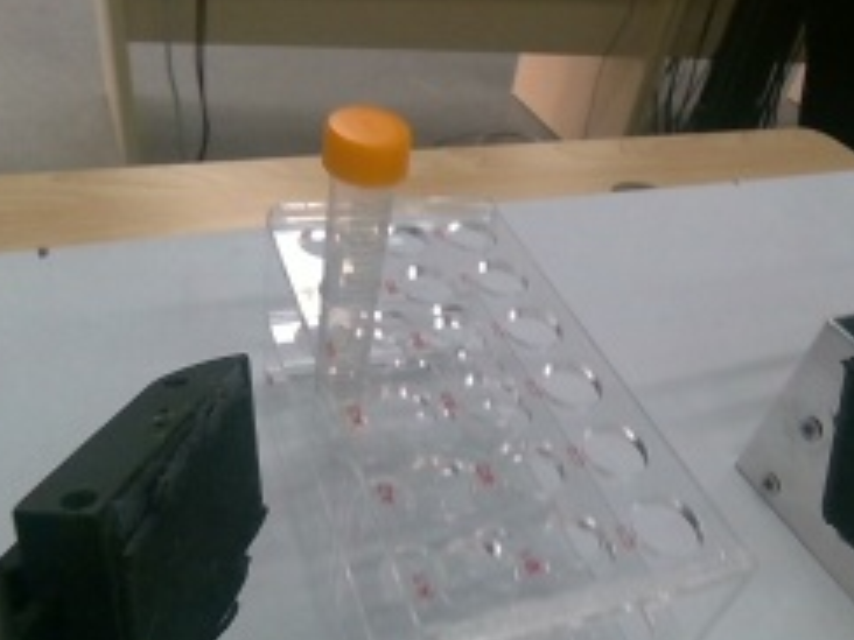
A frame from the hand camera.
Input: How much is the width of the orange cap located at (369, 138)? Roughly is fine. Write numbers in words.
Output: two centimetres
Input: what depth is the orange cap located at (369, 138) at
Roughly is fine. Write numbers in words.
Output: eighteen centimetres
